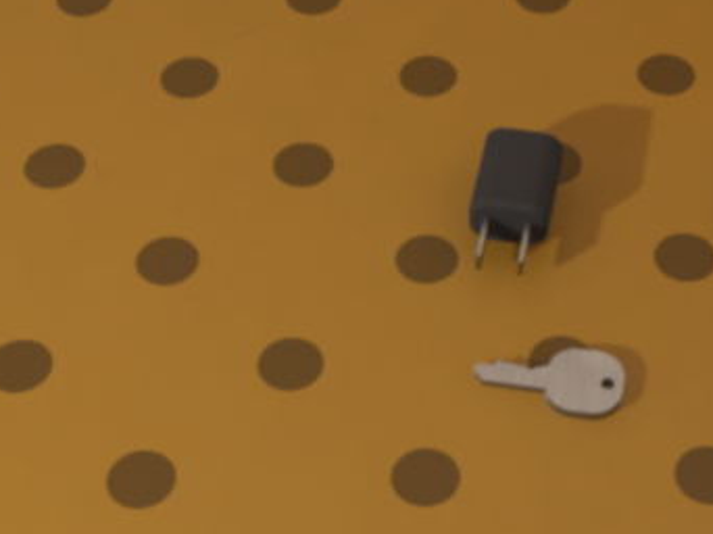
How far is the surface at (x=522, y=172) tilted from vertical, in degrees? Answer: ~90 degrees
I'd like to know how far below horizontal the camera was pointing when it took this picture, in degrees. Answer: ~50 degrees
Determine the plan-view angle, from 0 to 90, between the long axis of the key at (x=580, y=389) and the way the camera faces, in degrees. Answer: ~75 degrees
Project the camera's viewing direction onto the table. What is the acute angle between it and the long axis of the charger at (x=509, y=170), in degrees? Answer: ~16 degrees
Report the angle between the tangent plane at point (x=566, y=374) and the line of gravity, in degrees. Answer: ~90 degrees
